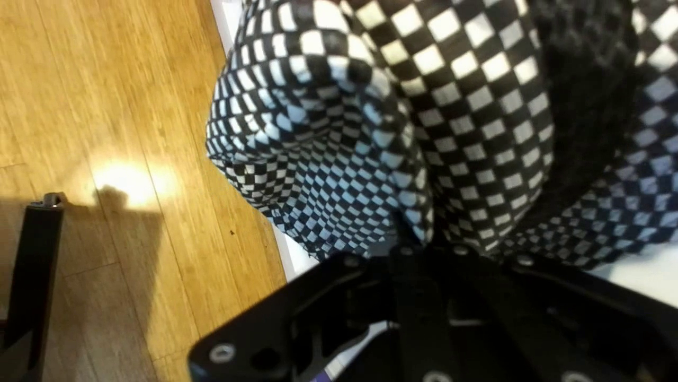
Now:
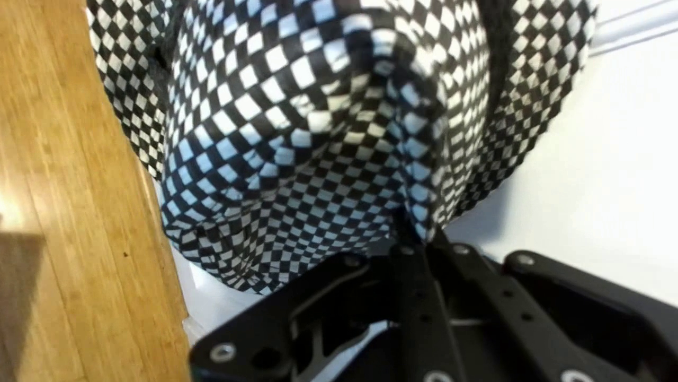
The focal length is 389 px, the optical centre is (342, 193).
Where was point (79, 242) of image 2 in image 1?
[192, 219]
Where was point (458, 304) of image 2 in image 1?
on the gripper
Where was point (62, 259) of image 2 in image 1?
[178, 236]
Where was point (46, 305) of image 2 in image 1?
[167, 277]
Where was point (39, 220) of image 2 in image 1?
[158, 199]
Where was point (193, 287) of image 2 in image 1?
[291, 265]
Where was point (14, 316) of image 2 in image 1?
[141, 285]
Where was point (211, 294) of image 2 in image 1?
hidden
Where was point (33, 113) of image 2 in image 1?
[148, 99]
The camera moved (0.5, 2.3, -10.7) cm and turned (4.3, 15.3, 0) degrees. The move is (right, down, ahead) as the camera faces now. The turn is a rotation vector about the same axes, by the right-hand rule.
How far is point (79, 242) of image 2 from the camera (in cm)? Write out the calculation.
Same point in image 1: (192, 219)
Lens distortion: small
Without the rotation = (192, 219) rotated by (-4.3, -15.3, 0) degrees = (53, 255)
Shift in x = 53 - 79 = -26 px
Pixels from centre = 53 - 342 = -289 px
Depth = (focal length * move right - pixels from centre * move ahead) / shift = (389 * 0.5 - (-289) * (-10.7)) / (-26) = (194.5 - 3092.3) / (-26) = -2897.8 / (-26) = 111.5 cm
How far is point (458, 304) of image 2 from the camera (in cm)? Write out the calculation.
Same point in image 1: it moves with the camera, so can't triangulate
Depth ~ 11.6 cm
